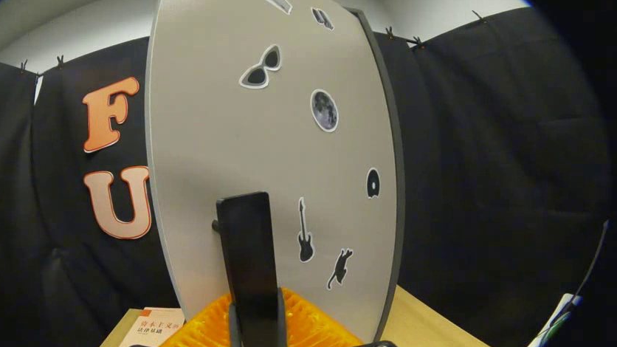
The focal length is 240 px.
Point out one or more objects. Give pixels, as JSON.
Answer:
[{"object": "shoe cabinet door", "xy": [252, 137]}, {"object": "flat black handle", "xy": [252, 270]}, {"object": "light wooden tabletop", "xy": [438, 337]}]

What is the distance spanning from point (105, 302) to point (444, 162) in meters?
1.729

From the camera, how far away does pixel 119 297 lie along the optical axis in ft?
2.084

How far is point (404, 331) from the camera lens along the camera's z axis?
21.90 inches

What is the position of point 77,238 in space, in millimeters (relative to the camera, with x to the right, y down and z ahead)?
(-896, 281, 590)

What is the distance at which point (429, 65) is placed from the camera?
1048 mm

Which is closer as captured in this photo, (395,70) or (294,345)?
(294,345)

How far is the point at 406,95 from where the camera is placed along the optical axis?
104.9cm

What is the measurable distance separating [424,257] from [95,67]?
1.814 meters

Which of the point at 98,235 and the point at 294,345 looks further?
the point at 98,235

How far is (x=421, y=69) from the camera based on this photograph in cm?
109.0

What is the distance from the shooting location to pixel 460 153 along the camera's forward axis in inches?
39.24

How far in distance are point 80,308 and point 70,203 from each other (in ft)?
1.817

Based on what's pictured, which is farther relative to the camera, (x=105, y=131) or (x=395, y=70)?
(x=395, y=70)

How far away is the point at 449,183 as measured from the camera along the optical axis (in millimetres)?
1045

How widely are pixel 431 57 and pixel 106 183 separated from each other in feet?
5.348

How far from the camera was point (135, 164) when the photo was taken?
26.19 inches

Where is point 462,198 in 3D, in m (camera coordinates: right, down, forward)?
(0.756, 0.114, 0.994)
